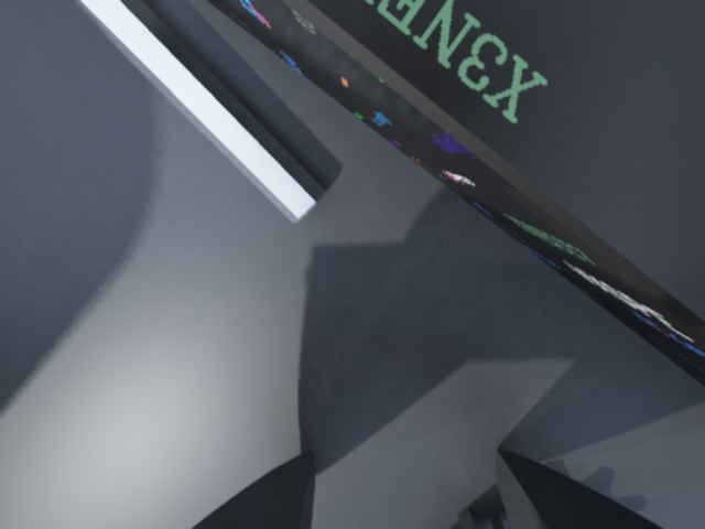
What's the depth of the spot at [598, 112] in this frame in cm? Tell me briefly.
I'd say 2.9 cm.
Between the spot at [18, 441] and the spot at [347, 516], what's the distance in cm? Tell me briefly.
The distance is about 8.0 cm.
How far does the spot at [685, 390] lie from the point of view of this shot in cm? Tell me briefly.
It's 10.1 cm away.
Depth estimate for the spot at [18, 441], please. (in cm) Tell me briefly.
10.5 cm from the camera.
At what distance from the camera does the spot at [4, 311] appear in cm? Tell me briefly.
Maybe 9.6 cm.
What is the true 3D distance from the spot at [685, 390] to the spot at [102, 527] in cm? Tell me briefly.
Estimated: 14.3 cm.
